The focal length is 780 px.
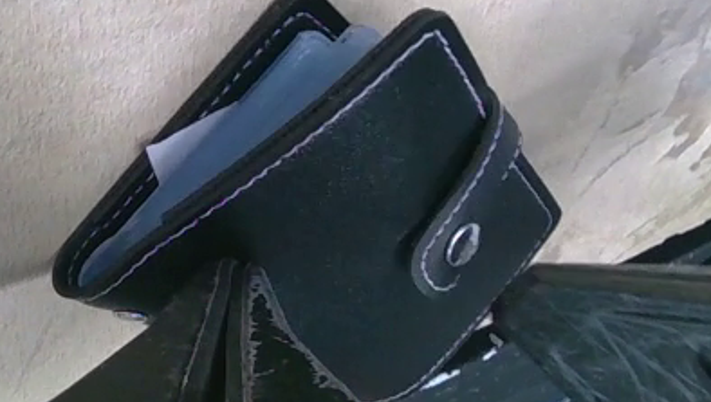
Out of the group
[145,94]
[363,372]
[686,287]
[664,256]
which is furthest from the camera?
[664,256]

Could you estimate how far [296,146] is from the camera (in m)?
0.130

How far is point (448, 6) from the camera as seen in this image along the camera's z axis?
6.40 inches

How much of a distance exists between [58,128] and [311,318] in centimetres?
6.4

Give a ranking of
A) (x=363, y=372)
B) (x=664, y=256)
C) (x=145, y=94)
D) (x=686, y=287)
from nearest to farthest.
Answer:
(x=145, y=94)
(x=686, y=287)
(x=363, y=372)
(x=664, y=256)

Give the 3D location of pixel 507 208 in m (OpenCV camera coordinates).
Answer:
(0.032, 0.001, 0.172)

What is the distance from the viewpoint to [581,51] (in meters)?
0.204

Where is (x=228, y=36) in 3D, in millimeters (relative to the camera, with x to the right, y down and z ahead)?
(-22, -29, 133)

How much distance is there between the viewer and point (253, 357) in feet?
0.315

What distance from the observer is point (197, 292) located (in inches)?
4.79

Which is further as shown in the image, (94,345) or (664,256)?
(664,256)

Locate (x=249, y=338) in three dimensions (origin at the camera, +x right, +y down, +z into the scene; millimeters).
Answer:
(-14, 18, 103)

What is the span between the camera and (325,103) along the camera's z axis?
5.08 inches

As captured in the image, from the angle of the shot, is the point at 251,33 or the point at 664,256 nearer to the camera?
the point at 251,33

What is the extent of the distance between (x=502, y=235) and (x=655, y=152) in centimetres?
12.0

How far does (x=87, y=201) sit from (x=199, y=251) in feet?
0.075

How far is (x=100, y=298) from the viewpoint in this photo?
0.442 ft

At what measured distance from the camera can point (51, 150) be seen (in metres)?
0.125

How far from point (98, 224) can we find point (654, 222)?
0.783 ft

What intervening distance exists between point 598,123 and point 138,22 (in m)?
0.156

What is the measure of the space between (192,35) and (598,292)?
0.288ft

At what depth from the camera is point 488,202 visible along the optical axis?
0.538 feet

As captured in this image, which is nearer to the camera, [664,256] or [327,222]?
[327,222]
